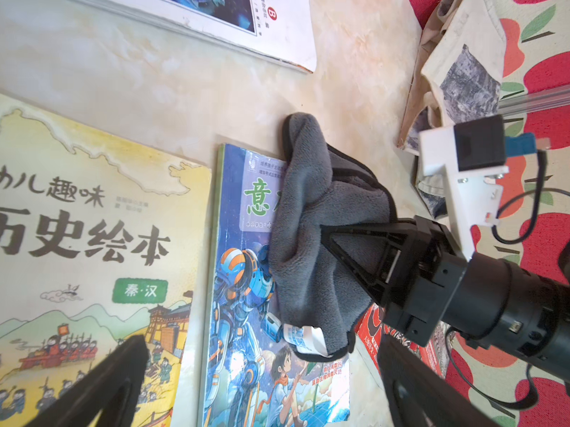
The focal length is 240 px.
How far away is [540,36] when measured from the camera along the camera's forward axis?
54.6 centimetres

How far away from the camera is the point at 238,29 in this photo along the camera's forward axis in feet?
0.622

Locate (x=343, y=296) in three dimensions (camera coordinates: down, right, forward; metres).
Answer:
(0.074, 0.054, 0.237)

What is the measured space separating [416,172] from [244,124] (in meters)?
0.407

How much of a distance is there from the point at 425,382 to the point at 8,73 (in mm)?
212

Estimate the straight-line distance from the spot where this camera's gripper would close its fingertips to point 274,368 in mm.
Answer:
163

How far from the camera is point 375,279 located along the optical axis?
0.204 metres

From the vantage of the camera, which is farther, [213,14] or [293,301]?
[293,301]

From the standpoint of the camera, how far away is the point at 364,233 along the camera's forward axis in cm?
21.0

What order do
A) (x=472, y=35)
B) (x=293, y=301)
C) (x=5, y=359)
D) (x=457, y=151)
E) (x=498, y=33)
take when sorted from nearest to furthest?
(x=5, y=359) < (x=457, y=151) < (x=293, y=301) < (x=472, y=35) < (x=498, y=33)

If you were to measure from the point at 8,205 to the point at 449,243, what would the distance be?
0.863ft

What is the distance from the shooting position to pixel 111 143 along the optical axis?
0.442 ft

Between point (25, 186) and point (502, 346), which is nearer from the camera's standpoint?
point (25, 186)

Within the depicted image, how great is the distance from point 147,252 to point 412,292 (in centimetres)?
18.1

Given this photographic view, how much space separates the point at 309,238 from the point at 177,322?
0.122 m

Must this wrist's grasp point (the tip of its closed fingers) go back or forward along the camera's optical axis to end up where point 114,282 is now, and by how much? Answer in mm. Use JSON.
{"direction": "forward", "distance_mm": 39}

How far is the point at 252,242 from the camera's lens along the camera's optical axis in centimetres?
20.6

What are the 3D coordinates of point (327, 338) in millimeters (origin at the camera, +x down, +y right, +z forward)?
(108, 37, 227)

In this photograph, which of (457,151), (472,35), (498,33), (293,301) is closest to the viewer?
(457,151)

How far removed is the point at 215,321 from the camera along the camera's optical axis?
0.597 feet

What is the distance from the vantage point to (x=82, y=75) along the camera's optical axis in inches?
4.92

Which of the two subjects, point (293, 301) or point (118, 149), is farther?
point (293, 301)

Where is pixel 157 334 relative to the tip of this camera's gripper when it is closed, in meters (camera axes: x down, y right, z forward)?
(0.027, -0.076, 0.058)

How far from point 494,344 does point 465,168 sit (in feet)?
0.412

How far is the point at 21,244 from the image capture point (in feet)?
0.353

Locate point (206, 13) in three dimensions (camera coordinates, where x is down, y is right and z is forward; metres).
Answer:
(-0.139, -0.059, 0.170)

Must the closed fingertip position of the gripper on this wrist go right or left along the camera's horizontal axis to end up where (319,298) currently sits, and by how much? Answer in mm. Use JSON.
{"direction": "right", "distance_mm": 40}
